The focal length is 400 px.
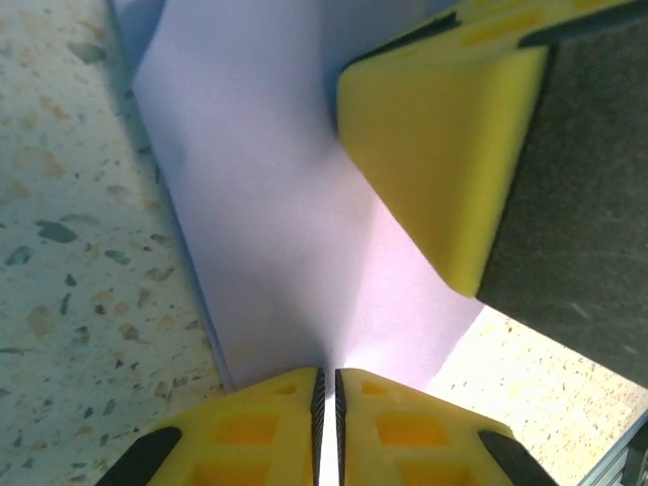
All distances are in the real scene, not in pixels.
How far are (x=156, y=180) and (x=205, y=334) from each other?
1.25 inches

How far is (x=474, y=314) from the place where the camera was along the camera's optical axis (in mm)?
125

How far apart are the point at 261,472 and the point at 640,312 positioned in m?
0.055

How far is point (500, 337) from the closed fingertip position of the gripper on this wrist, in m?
0.077

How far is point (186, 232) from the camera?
0.229 feet

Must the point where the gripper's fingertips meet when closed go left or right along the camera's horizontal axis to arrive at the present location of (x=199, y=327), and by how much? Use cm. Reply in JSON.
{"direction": "left", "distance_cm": 2.5}

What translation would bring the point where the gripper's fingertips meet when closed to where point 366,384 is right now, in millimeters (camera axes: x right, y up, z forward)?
(7, 6, -14)

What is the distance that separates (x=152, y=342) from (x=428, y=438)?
52 mm

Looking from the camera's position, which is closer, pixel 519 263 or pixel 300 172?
pixel 519 263

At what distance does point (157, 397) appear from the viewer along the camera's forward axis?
0.077 meters

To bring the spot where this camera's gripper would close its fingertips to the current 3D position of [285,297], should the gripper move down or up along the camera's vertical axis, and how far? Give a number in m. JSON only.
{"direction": "up", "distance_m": 0.023}

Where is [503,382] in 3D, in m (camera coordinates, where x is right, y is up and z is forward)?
(0.069, -0.054, 0.151)

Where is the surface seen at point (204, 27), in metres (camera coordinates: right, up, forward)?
(-0.019, 0.033, 0.060)

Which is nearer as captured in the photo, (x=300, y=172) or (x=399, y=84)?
(x=399, y=84)

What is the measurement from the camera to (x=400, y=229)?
0.095 meters

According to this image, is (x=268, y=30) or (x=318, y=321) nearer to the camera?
(x=268, y=30)

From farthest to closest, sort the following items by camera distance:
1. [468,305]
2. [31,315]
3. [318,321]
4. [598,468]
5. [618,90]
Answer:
[598,468], [468,305], [318,321], [31,315], [618,90]

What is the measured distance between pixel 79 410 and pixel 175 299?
0.084 feet

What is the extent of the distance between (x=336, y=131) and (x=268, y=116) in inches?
0.59

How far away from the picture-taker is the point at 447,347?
4.82 inches

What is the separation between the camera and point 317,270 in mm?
86

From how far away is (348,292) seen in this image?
0.093 metres

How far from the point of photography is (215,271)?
0.074 m

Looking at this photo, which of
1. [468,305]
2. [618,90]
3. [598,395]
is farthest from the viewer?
[598,395]

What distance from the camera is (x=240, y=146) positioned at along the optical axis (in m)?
0.069

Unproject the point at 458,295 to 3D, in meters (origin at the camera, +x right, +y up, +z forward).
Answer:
(0.040, -0.016, 0.116)

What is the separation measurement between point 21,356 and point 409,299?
83 millimetres
